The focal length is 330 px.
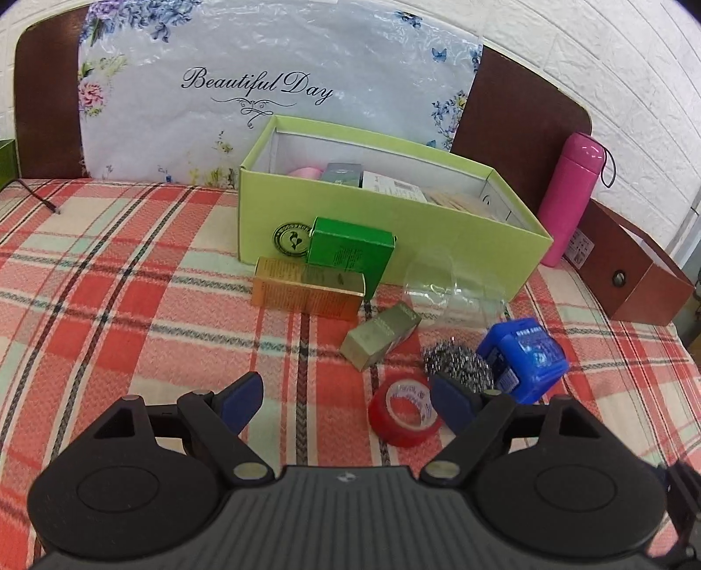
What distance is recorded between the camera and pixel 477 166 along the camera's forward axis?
0.362m

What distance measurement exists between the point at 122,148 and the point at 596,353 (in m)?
0.640

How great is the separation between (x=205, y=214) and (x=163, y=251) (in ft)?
0.233

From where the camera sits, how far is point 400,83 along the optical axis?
301mm

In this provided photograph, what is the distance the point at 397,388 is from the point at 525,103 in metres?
0.374

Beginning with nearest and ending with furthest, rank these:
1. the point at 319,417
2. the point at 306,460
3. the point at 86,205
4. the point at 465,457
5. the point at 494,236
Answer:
the point at 465,457, the point at 306,460, the point at 319,417, the point at 494,236, the point at 86,205

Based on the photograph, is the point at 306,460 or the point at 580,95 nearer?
the point at 306,460

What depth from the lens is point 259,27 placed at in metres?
0.246

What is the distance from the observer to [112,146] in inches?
12.13

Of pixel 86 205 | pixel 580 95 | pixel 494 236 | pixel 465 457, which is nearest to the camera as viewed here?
pixel 465 457

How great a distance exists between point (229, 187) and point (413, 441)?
0.352 meters

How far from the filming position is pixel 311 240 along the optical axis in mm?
230

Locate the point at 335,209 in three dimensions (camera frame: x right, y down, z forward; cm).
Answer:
(-0.7, -6.4, 23.2)

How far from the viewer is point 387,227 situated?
0.800 ft

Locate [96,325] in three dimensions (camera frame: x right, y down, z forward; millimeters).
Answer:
(-183, 21, 187)

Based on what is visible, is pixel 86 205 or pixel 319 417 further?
pixel 86 205

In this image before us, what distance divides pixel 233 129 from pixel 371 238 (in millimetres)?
230

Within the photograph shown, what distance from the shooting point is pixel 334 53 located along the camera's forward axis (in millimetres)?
275

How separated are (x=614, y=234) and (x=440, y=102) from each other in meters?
0.312

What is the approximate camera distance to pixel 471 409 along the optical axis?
3.92 inches

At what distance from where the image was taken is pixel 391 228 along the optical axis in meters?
0.244

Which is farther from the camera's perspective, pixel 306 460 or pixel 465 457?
pixel 306 460

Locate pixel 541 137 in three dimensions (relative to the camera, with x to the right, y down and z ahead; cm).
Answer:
(26.3, -21.4, 34.2)
